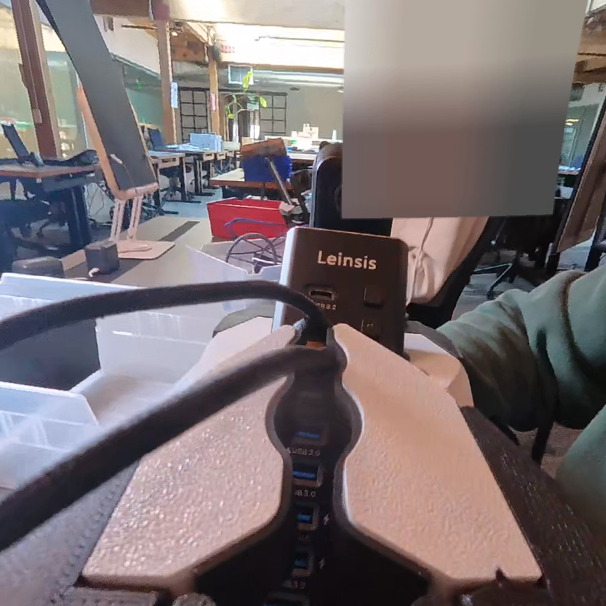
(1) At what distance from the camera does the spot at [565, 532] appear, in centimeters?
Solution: 6.5 cm
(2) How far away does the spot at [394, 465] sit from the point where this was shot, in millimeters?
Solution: 78 mm
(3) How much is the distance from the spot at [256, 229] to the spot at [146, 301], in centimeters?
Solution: 137.8 cm
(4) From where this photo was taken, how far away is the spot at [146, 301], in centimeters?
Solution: 8.5 cm
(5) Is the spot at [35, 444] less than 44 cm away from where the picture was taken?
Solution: yes
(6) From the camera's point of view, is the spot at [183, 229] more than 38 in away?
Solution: yes
